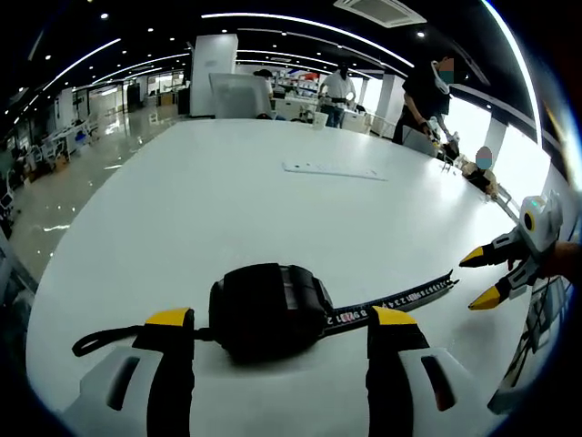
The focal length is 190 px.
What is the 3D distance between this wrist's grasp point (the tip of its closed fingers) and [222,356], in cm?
8.7

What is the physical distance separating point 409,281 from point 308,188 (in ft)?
0.821

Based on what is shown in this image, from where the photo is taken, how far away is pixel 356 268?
0.231 meters

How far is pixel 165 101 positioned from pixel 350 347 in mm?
5984

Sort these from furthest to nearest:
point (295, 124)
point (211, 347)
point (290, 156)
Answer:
point (295, 124) → point (290, 156) → point (211, 347)

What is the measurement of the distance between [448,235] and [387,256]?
9.47 inches

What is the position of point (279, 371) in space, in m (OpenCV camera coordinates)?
(-0.006, 0.131, 0.129)

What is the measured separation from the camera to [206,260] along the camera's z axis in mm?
209

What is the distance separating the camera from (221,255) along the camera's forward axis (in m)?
0.219

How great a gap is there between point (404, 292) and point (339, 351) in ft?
0.375

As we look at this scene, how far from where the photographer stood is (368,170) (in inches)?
20.15

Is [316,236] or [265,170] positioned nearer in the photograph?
[316,236]

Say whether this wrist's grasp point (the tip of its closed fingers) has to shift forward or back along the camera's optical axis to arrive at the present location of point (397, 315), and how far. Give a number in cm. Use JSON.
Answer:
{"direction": "back", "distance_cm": 3.0}

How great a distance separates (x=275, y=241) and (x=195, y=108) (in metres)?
5.091

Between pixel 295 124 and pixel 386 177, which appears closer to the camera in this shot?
pixel 386 177

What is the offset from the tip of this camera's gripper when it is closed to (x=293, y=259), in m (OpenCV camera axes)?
(0.004, -0.013, 0.116)

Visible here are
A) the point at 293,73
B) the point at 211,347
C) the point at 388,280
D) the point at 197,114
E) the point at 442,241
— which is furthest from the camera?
the point at 293,73

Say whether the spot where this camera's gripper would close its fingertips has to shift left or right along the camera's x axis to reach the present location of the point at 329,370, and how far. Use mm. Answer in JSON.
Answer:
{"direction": "right", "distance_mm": 36}

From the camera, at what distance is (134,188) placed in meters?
0.298

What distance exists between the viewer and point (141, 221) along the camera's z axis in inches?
9.31

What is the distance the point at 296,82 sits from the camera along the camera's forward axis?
4.561m

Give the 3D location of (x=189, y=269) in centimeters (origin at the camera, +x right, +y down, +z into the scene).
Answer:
(-11.1, 5.6, 19.5)

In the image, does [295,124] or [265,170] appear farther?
[295,124]

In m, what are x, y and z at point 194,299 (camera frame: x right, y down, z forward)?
(-0.094, 0.080, 0.168)

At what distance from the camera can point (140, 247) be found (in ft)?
0.662

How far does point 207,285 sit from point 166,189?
0.226 metres

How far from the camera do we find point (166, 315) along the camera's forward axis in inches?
3.30
